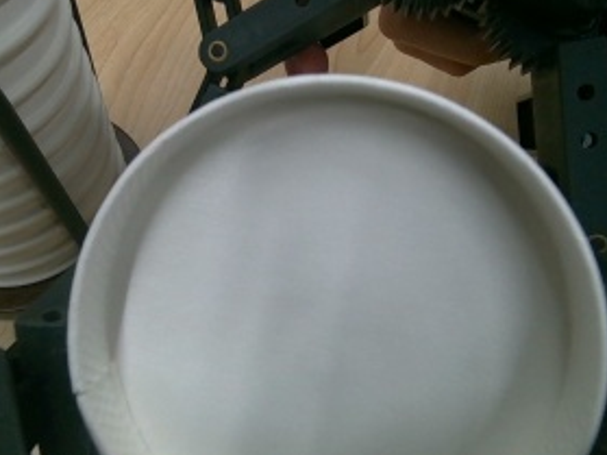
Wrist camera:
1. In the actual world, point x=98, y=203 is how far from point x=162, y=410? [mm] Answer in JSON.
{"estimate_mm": 127}
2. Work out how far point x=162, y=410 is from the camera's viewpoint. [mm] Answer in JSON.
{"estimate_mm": 74}
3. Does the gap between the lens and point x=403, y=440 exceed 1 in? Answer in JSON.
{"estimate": true}
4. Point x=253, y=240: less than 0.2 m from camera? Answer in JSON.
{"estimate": true}
